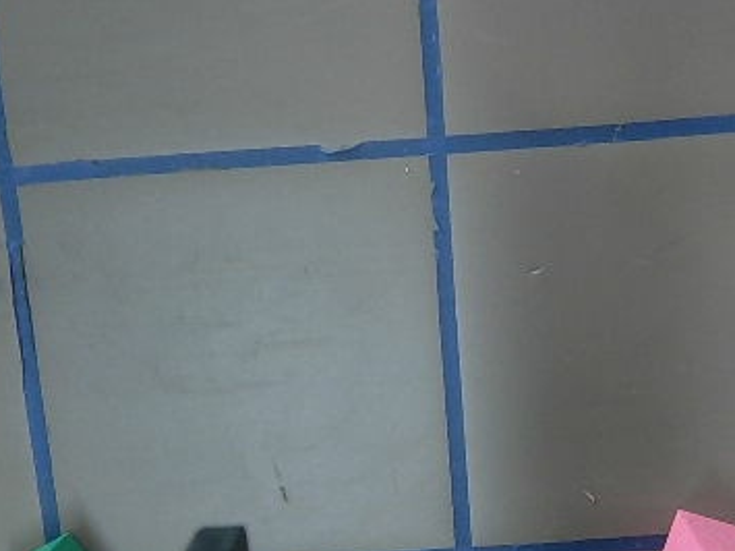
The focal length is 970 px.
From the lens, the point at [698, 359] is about 0.529 m away.
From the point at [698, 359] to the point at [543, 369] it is 0.088 m.
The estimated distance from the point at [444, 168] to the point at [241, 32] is 0.131 m.
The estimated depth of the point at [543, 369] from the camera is 0.540 m.
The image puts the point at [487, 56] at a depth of 0.521 m.
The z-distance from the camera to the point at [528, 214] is 0.529 m.
